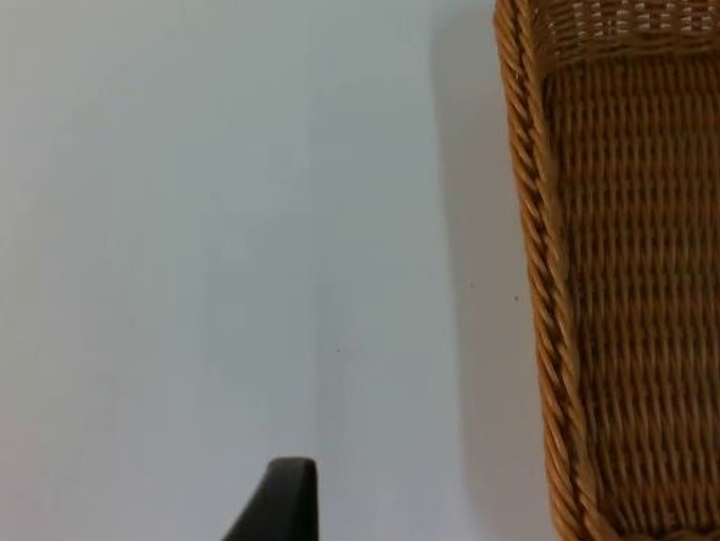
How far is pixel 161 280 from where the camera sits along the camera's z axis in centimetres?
42.0

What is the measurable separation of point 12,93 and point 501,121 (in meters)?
0.257

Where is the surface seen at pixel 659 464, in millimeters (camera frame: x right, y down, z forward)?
(123, 80, 368)

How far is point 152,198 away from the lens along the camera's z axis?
1.440 ft

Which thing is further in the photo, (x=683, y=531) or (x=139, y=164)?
(x=139, y=164)

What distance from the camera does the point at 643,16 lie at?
432 millimetres

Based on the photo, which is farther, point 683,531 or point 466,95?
point 466,95

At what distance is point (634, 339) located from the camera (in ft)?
1.294

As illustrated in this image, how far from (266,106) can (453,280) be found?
13.7 cm

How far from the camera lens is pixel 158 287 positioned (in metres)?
0.419

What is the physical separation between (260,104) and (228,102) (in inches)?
0.66

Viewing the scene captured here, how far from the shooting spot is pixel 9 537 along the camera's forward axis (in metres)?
0.371

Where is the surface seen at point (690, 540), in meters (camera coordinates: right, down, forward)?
(0.127, 0.104, 0.343)

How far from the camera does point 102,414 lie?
39.3 cm

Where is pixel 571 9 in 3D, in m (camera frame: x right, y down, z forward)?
(0.101, -0.124, 0.424)

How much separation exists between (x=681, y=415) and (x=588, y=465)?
0.079 metres

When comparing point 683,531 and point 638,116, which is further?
point 638,116

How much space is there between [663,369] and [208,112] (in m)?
0.256

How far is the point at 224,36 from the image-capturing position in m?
0.481

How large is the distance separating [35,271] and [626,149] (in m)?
0.291

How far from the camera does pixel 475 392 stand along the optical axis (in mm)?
397
